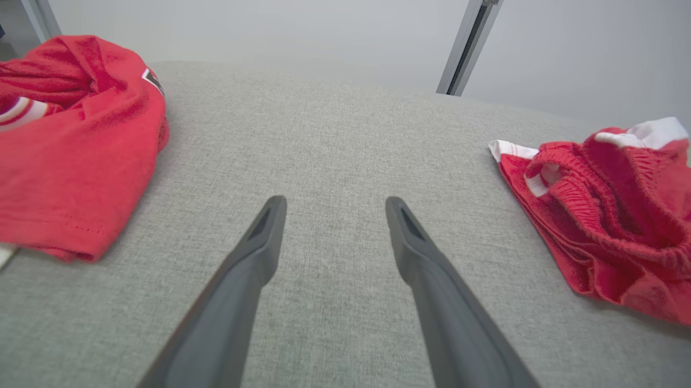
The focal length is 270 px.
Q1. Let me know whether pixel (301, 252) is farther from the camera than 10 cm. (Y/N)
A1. Y

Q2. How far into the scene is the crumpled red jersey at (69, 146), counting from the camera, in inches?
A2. 6.0

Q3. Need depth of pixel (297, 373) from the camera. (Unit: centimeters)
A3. 11.8

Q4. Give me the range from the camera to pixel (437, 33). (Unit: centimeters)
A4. 59.0

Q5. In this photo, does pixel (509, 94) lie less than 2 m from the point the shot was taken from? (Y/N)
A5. Y

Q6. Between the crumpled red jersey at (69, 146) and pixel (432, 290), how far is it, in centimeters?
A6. 21.3

